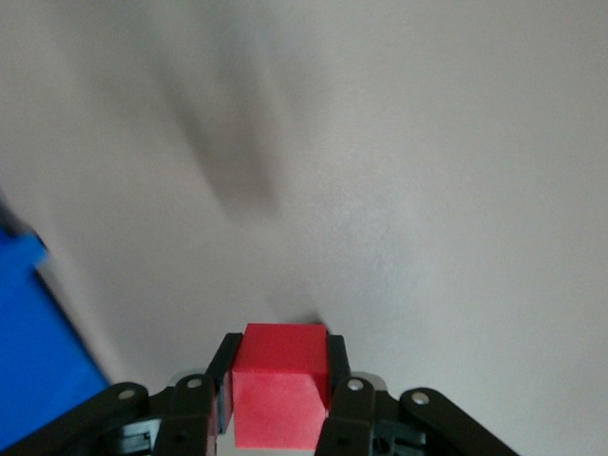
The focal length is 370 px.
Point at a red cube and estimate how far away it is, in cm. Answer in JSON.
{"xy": [281, 365], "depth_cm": 13.3}
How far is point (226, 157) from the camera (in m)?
0.237
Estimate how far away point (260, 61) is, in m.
0.213
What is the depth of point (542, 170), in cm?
24.1
